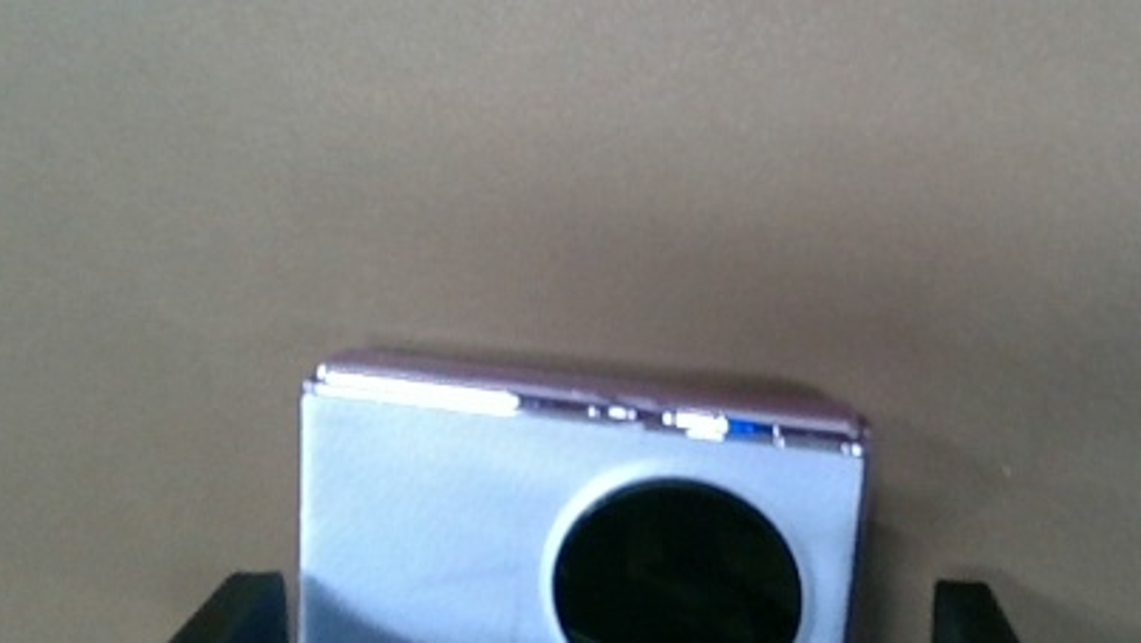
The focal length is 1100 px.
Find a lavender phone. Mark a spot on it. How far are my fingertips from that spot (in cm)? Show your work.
Where the fingertips would meet: at (619, 607), depth ≈ 16.4 cm
Lavender phone: at (581, 630), depth ≈ 14.1 cm
Forward = object depth - fingertip depth = 14.1 - 16.4 = -2.3 cm
Right of the fingertips ≈ -0.3 cm
Down from the fingertips ≈ -0.5 cm
Total distance = sqrt(forward^2 + right^2 + down^2) = sqrt((-2.3)^2 + (-0.3)^2 + (-0.5)^2) = 2.4 cm
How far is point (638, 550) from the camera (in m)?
0.139
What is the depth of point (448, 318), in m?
0.156
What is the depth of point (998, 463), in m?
0.151
